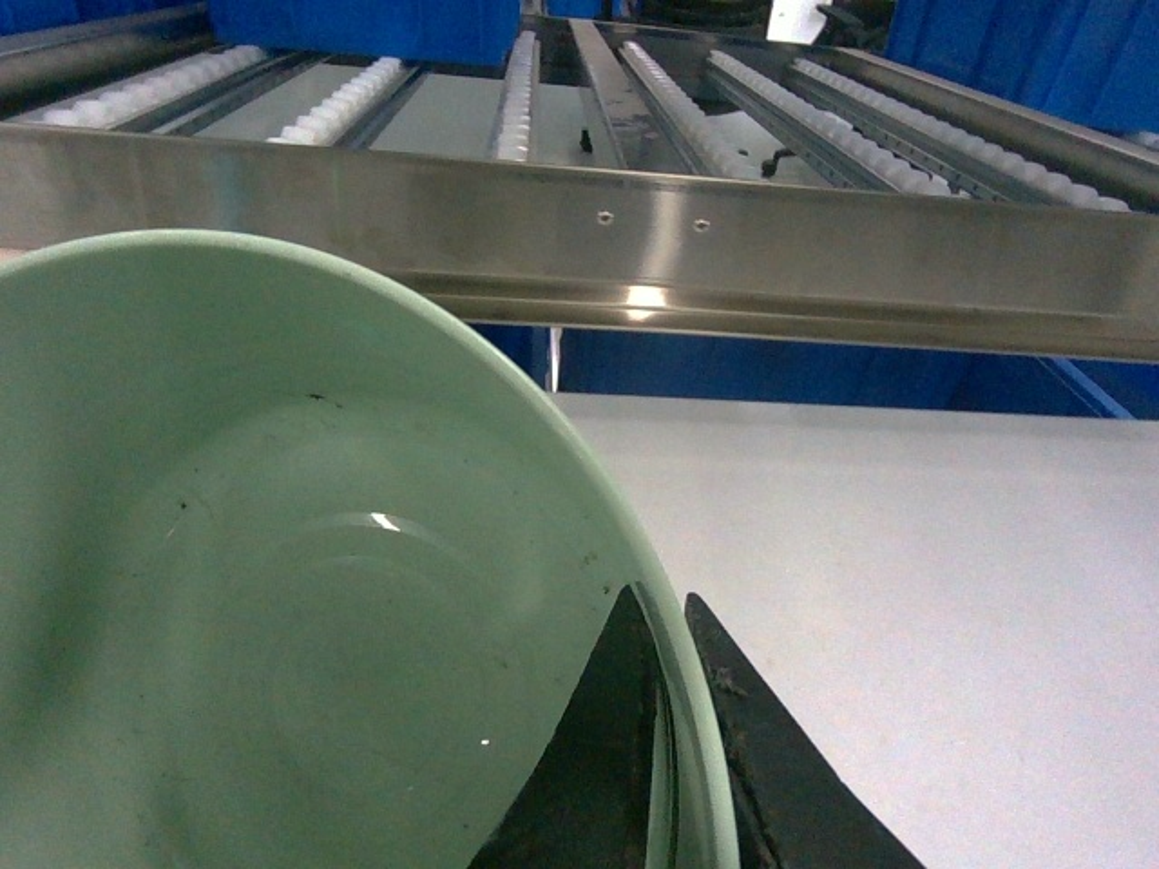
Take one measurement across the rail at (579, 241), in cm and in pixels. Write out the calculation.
Real size ≈ 9.8 cm
Edge pixels: (572, 326), (585, 171)
Size in the image = √((585 - 572)² + (326 - 171)²) = 156 px
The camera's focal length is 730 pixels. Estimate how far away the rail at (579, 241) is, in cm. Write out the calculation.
Depth = focal length × real size / size in the image = 730 × 9.8 / 156 = 45.9 cm
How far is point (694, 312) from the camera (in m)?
0.479
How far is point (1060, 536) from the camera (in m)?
0.517
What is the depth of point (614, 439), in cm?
53.2
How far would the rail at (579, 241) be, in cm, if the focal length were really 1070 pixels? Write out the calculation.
Depth = focal length × real size / size in the image = 1070 × 9.8 / 156 = 67.2 cm
